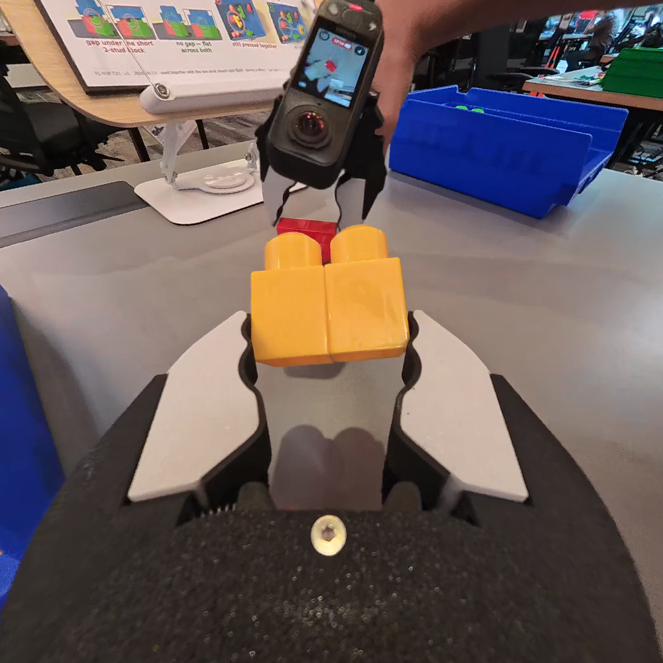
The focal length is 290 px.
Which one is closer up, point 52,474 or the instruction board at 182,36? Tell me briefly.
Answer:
point 52,474
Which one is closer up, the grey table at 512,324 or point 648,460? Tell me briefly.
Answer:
point 648,460
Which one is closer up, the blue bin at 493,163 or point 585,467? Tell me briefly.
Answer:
point 585,467
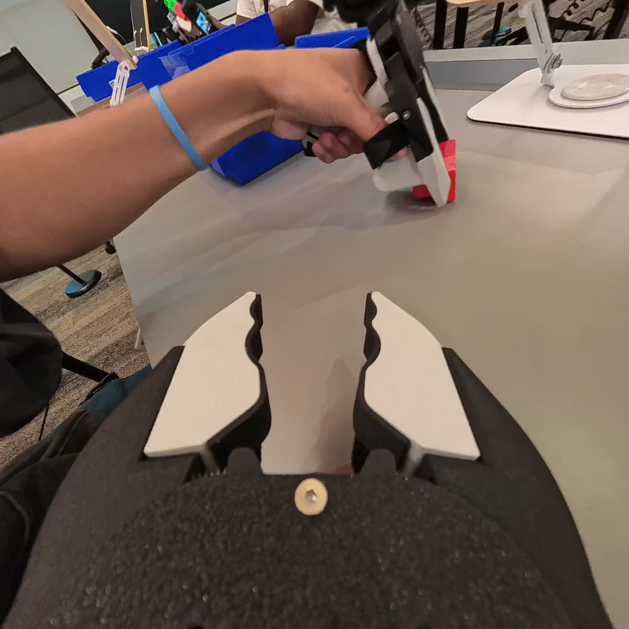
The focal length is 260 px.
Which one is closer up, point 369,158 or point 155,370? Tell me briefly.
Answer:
point 155,370
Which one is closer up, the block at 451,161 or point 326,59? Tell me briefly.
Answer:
point 326,59
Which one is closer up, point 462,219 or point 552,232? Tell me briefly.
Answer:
point 552,232
